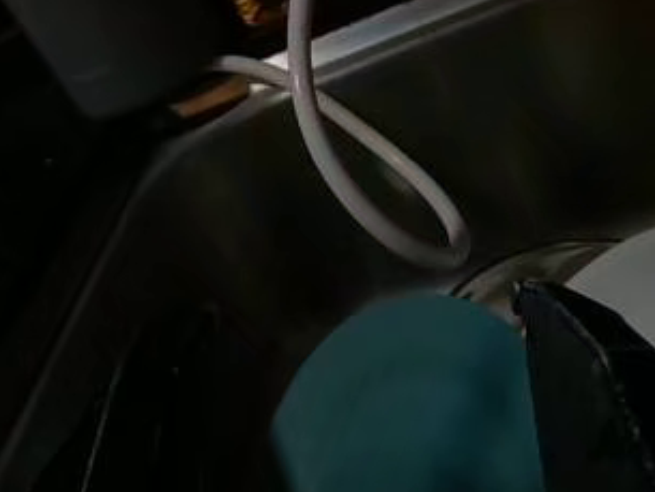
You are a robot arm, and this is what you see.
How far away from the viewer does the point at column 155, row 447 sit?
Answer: That's 8.4 centimeters.
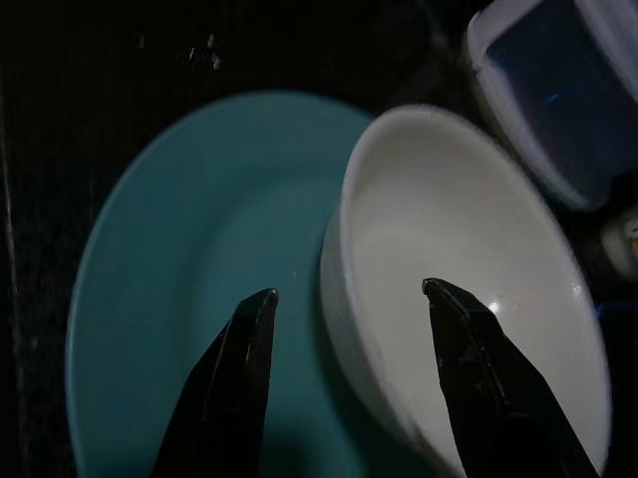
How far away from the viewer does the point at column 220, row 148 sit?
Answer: That's 16.9 centimeters.
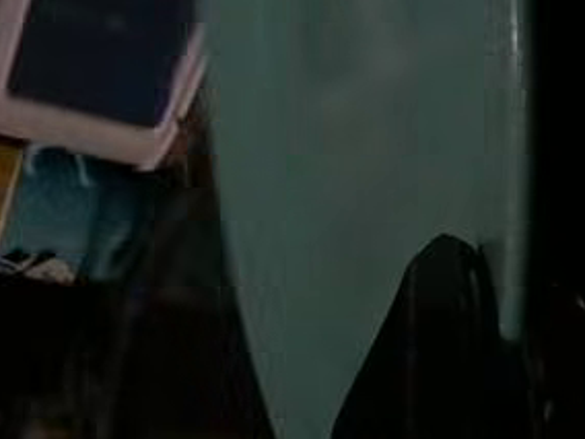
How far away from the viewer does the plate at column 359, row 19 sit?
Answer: That's 17.2 centimeters.
